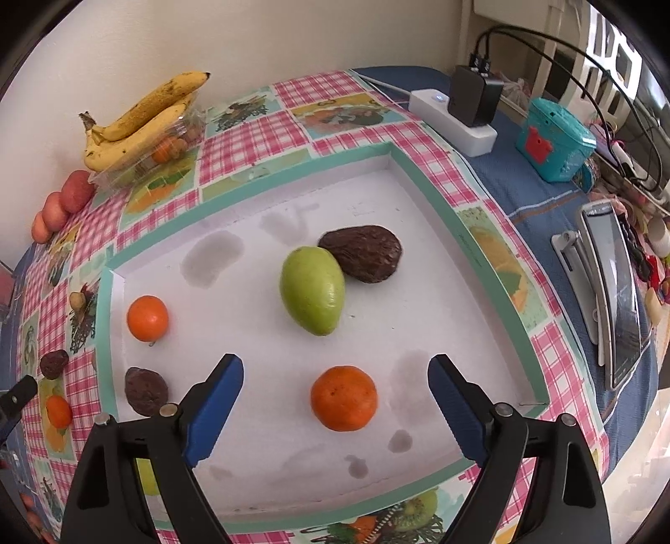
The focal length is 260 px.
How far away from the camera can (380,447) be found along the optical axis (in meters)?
0.13

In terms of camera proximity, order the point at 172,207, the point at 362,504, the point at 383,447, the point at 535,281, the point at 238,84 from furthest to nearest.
the point at 238,84 → the point at 172,207 → the point at 535,281 → the point at 383,447 → the point at 362,504

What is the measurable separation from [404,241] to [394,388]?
103mm

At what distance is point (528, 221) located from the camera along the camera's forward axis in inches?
7.19

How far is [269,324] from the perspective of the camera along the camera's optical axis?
165 mm

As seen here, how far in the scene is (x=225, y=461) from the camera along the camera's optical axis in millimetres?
129

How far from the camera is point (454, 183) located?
0.672 ft

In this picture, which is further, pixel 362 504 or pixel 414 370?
pixel 414 370

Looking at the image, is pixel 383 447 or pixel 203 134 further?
pixel 203 134

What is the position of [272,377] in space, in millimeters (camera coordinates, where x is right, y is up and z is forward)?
(-38, -56, 150)

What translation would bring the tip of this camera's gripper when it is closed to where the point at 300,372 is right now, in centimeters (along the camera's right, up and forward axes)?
(-2.2, -1.6, 2.1)

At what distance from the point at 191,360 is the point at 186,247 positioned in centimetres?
9.9

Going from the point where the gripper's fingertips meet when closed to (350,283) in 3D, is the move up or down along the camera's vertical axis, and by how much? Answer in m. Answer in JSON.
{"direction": "up", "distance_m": 0.040}

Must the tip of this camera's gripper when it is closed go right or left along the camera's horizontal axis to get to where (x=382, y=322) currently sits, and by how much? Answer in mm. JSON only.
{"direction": "right", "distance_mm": 30}

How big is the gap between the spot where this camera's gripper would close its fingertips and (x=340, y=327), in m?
0.03

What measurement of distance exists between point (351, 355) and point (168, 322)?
0.470ft

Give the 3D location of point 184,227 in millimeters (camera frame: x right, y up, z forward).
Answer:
(-126, 51, 187)

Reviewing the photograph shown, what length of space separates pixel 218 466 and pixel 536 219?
13.11 inches

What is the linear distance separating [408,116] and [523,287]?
0.23 m

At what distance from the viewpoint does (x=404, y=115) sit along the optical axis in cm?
24.4

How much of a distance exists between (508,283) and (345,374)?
141 millimetres

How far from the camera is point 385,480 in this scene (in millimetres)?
121

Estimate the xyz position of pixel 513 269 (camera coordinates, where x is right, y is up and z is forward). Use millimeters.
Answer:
(142, 14, 167)

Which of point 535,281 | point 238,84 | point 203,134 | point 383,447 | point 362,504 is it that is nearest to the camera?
point 362,504

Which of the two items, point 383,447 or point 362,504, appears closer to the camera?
point 362,504

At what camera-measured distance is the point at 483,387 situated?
135 millimetres

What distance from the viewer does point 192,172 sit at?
23.7 centimetres
